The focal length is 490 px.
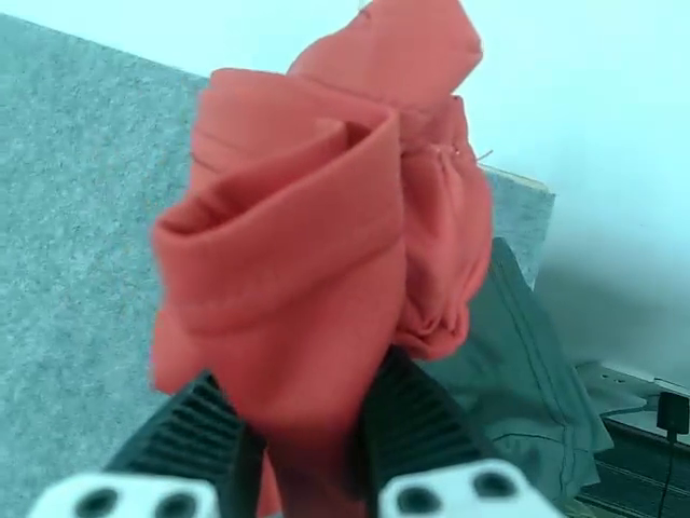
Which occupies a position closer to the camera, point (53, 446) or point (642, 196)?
point (53, 446)

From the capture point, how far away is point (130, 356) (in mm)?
329

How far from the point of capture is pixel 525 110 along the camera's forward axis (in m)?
0.39

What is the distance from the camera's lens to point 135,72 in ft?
1.31

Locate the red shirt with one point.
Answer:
(314, 239)

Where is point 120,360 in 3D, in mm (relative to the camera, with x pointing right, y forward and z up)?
(-146, 328, -72)

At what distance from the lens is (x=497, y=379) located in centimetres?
29.8

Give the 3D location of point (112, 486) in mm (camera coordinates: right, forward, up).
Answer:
(-34, 74, -35)

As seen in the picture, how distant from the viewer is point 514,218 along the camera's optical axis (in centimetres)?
38.2

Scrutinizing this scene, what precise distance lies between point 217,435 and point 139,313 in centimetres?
27.6

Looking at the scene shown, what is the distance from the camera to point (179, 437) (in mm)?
87

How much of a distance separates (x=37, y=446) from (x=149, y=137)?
0.23 metres

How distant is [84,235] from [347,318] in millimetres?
324

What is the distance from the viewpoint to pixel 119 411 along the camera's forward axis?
12.52 inches

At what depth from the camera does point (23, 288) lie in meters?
0.34

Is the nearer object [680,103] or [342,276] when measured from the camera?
[342,276]

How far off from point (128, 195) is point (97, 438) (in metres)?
0.17
